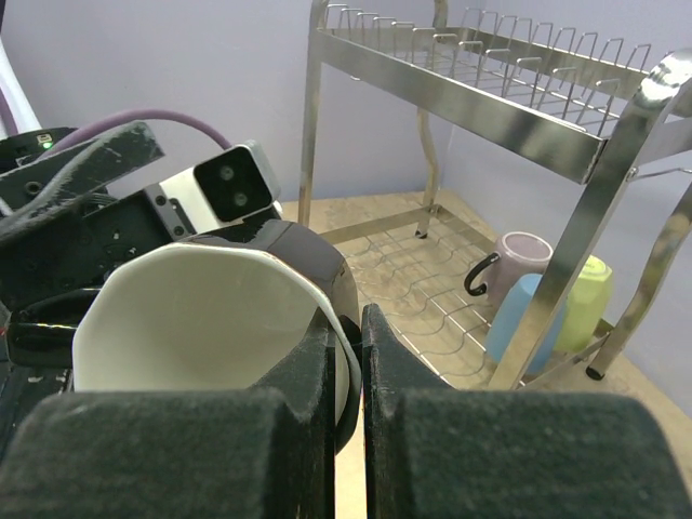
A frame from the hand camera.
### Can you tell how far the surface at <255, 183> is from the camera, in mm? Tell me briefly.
Somewhere near 261 mm.

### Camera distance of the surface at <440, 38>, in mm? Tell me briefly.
575 mm or so.

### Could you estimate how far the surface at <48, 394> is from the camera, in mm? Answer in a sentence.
It's about 485 mm away.

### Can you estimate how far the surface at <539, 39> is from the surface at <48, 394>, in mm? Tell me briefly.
Roughly 873 mm in a straight line.

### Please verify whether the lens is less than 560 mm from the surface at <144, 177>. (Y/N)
N

